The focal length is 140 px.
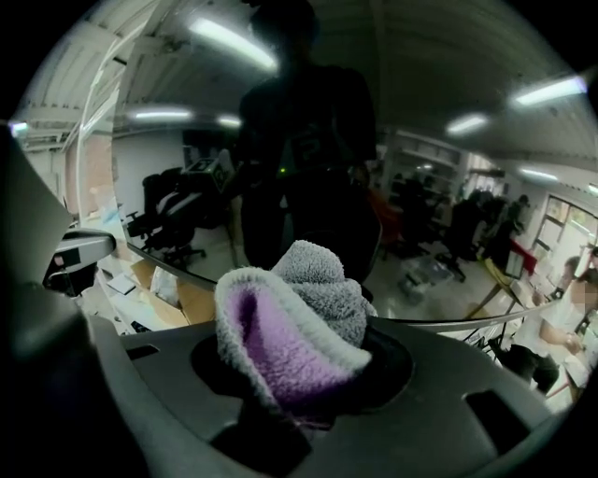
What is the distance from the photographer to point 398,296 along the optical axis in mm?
1319

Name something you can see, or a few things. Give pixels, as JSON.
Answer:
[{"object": "bunched cloth", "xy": [300, 317]}, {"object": "screen", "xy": [393, 140]}]

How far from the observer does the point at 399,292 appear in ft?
4.437
